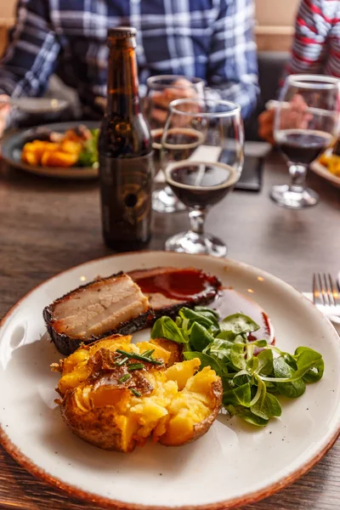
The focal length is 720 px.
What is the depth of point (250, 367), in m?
0.541
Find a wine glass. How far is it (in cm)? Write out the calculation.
Pixel: (201, 164)
Endpoints: (196, 252), (205, 99)
Size in pixels = √((205 − 196)² + (252 − 99)²) = 153 px
True size ≈ 15.2 cm
Distance from the camera = focal length × true size / size in pixels = 720 × 15.2 / 153 = 71.5 cm
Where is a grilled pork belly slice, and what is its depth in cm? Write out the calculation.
Pixel: (97, 312)
Endpoints: (48, 329), (145, 296)
Size in pixels = √((145 − 48)² + (329 − 296)²) = 102 px
True size ≈ 8.5 cm
Distance from the camera = focal length × true size / size in pixels = 720 × 8.5 / 102 = 60.0 cm
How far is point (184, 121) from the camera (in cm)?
68.6
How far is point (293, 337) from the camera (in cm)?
59.5
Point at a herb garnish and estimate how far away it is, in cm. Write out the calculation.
Pixel: (241, 361)
Endpoints: (161, 317), (301, 393)
Size in pixels = √((301 − 161)² + (393 − 317)²) = 159 px
True size ≈ 12.1 cm
Distance from the camera = focal length × true size / size in pixels = 720 × 12.1 / 159 = 54.8 cm
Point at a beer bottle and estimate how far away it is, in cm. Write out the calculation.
Pixel: (124, 150)
Endpoints: (121, 26), (127, 249)
Size in pixels = √((127 − 121)² + (249 − 26)²) = 223 px
True size ≈ 21.3 cm
Distance from the camera = focal length × true size / size in pixels = 720 × 21.3 / 223 = 68.8 cm
